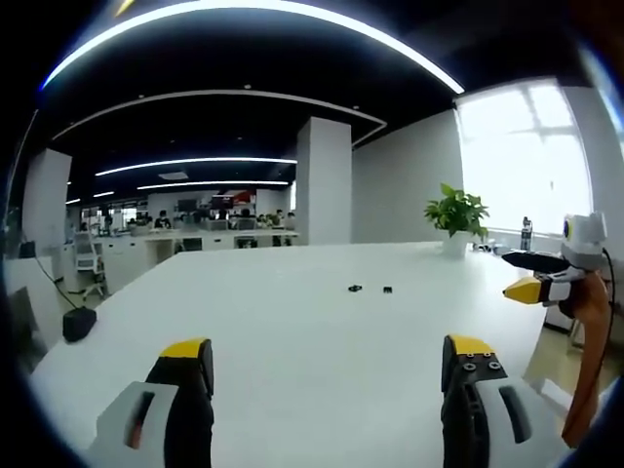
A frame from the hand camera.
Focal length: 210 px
depth check: the spot at [271, 220] beyond the spot at [308, 205]?
Answer: Yes.
Which is at a greater distance from the camera, the spot at [448, 368] or the spot at [401, 378]?
Answer: The spot at [401, 378].
Tell me how much more distant the spot at [454, 177] is than the spot at [441, 331].
Answer: 1.84 m.
Compute the norm of the vector from the spot at [171, 191] to the spot at [454, 177].
Answer: 6.49 m.
